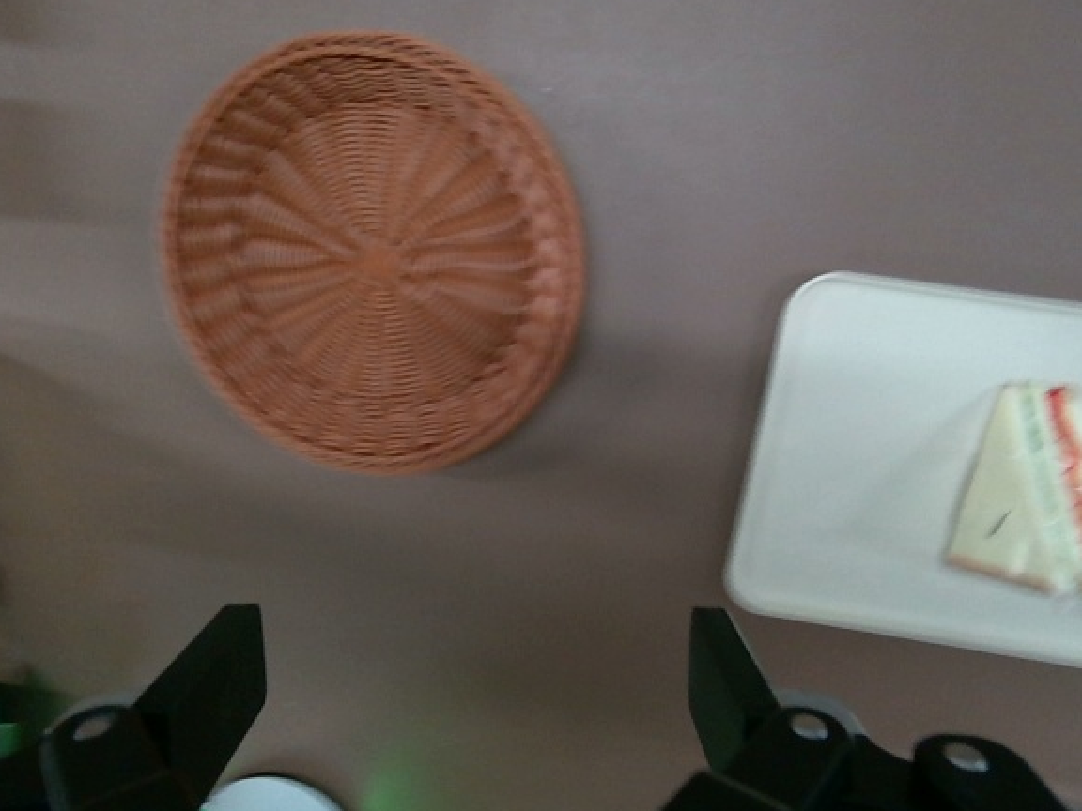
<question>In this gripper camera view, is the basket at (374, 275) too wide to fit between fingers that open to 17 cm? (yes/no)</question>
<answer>Yes</answer>
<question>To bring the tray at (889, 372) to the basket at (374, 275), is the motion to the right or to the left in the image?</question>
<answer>left</answer>
